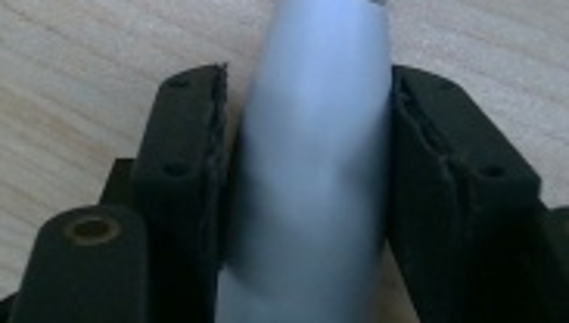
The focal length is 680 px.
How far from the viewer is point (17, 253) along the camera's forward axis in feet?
0.376

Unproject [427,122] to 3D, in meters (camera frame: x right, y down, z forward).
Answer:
(0.017, -0.005, 0.082)

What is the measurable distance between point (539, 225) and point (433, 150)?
1.4 centimetres

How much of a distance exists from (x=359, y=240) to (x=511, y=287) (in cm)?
1.9

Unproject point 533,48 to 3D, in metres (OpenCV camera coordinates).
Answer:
(0.041, -0.019, 0.112)

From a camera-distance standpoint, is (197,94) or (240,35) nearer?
(197,94)

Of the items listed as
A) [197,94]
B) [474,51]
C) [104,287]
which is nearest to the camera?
[104,287]

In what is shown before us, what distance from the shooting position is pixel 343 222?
85mm

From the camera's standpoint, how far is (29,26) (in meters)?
0.112

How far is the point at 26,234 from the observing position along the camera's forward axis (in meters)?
0.115

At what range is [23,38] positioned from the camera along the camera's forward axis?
0.369ft

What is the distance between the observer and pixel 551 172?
11.3cm

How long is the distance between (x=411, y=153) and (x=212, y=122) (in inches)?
0.97

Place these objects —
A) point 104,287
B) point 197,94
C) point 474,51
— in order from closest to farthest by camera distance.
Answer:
point 104,287, point 197,94, point 474,51

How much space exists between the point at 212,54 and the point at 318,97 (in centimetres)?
3.4

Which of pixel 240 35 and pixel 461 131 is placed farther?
pixel 240 35

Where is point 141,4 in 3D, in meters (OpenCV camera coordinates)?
(-0.024, -0.027, 0.112)

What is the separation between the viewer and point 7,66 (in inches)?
4.44

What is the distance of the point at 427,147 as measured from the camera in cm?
8.0

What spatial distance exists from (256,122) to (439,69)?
40 millimetres

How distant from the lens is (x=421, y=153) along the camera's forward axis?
81 millimetres
